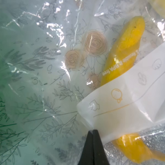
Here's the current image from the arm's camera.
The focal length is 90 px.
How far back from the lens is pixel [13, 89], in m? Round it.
0.12 meters
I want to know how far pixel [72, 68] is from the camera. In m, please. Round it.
0.13 meters
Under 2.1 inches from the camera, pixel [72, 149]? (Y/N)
N
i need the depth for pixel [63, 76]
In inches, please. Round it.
5 inches
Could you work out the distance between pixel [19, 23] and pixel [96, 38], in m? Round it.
0.11 meters
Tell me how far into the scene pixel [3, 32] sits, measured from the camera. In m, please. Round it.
0.13 meters
